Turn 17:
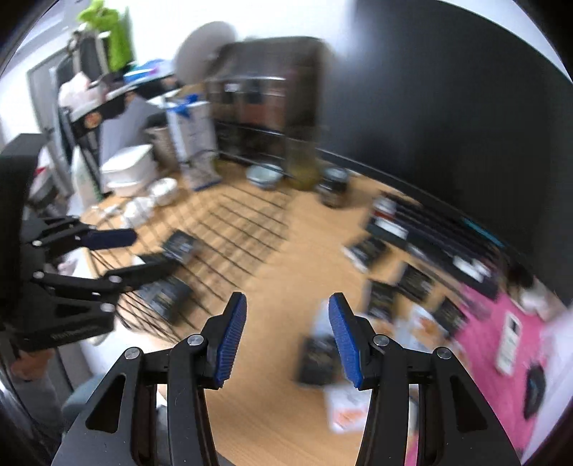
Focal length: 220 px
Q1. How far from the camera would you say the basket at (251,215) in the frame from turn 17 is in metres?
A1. 0.416 m

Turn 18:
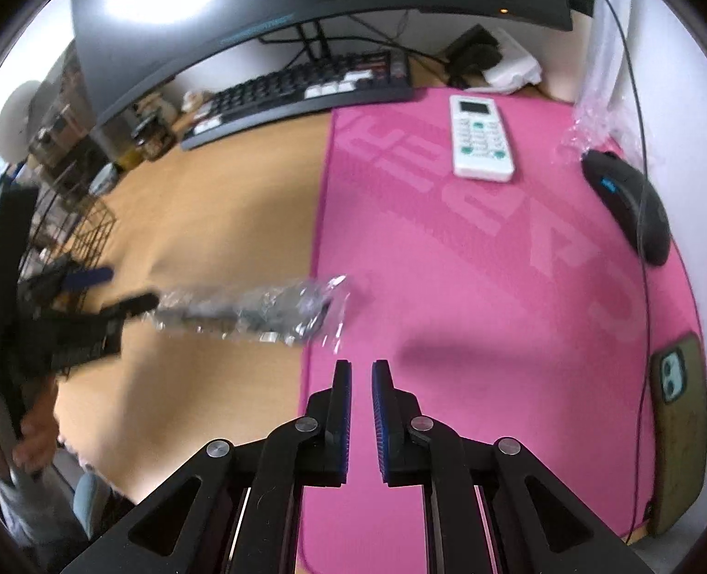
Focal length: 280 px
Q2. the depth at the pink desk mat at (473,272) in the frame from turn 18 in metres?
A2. 0.164 m

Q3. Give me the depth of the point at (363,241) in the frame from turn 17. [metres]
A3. 0.344 m

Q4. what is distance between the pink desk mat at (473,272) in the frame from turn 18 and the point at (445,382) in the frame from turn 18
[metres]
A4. 0.069 m

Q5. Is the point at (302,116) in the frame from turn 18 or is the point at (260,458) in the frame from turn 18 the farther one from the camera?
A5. The point at (302,116) in the frame from turn 18

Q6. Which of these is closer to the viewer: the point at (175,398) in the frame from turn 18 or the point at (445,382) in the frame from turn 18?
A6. The point at (445,382) in the frame from turn 18

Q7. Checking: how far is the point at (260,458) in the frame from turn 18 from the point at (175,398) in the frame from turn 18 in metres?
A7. 0.157 m

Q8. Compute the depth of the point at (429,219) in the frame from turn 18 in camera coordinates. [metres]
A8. 0.186 m

